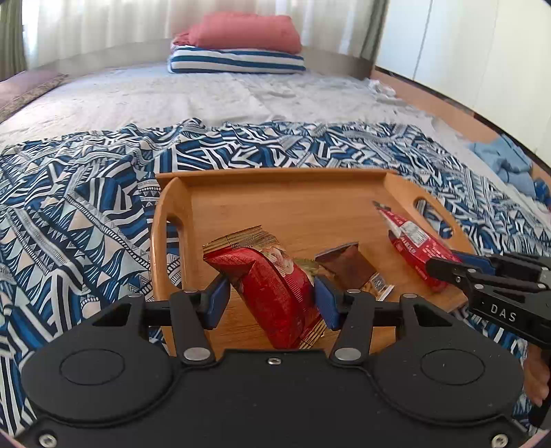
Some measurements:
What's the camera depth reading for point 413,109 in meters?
1.025 m.
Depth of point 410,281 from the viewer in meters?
0.248 m.
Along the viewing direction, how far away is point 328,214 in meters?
0.314 m.
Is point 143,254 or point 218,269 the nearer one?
Point 218,269.
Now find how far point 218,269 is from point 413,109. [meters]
1.251 m.
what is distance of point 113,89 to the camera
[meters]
0.700 m.
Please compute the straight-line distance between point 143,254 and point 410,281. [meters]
0.278 m.
